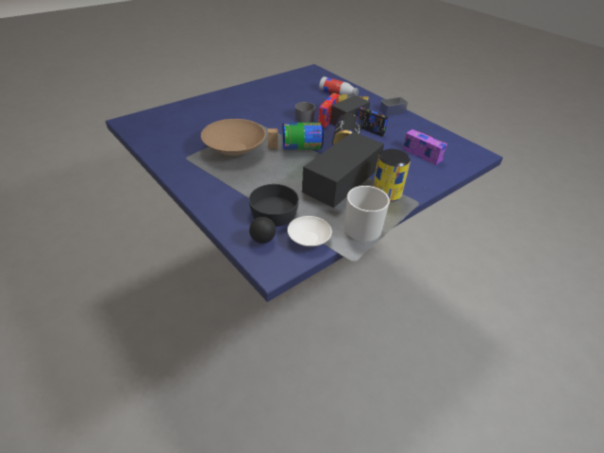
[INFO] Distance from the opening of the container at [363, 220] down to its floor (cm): 8
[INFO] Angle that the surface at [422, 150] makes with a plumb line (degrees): 0
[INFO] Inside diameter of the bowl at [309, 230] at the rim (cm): 9
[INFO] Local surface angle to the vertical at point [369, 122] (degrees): 0
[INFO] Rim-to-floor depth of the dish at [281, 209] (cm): 4
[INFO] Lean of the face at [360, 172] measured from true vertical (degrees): 0
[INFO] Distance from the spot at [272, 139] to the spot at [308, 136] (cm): 10
